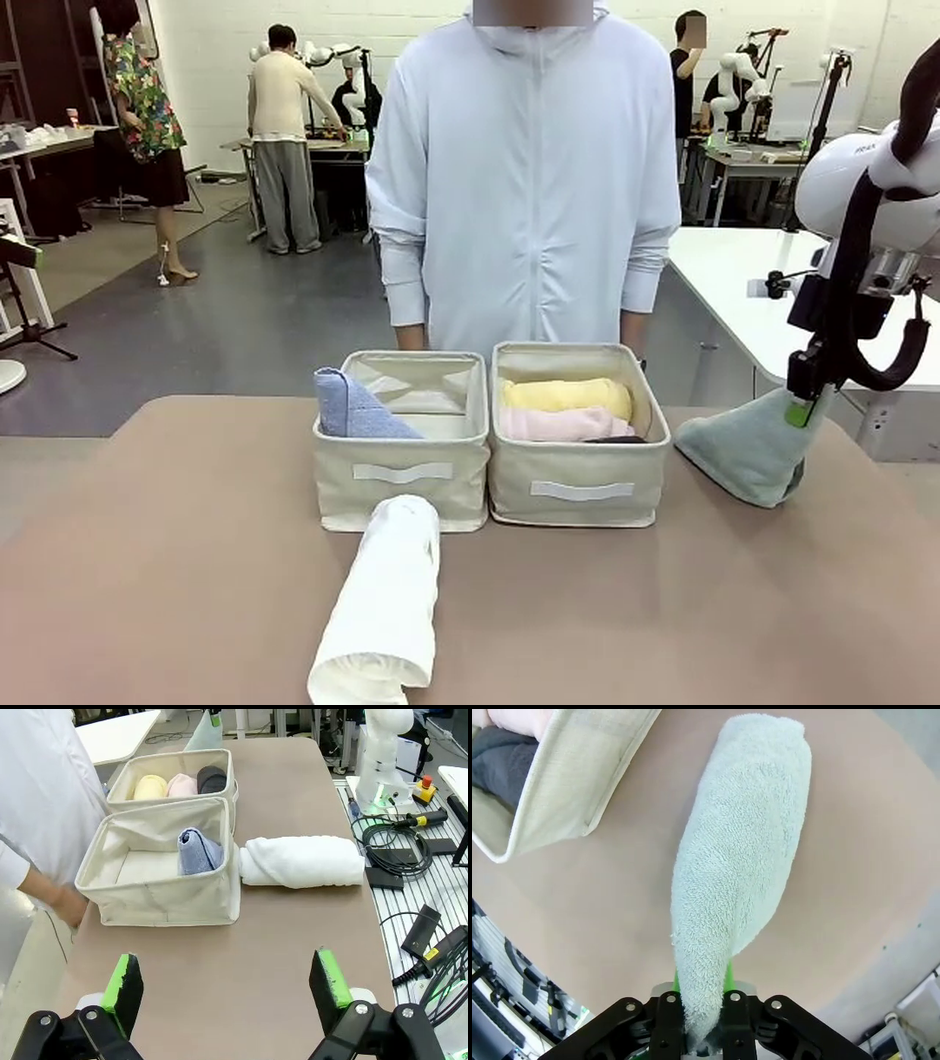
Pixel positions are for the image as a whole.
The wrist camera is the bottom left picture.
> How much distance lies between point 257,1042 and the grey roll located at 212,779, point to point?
about 59.5 centimeters
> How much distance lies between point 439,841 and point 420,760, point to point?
about 172.7 centimeters
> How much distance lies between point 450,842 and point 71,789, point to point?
about 111.8 centimeters
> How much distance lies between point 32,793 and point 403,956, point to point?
about 93.2 centimeters
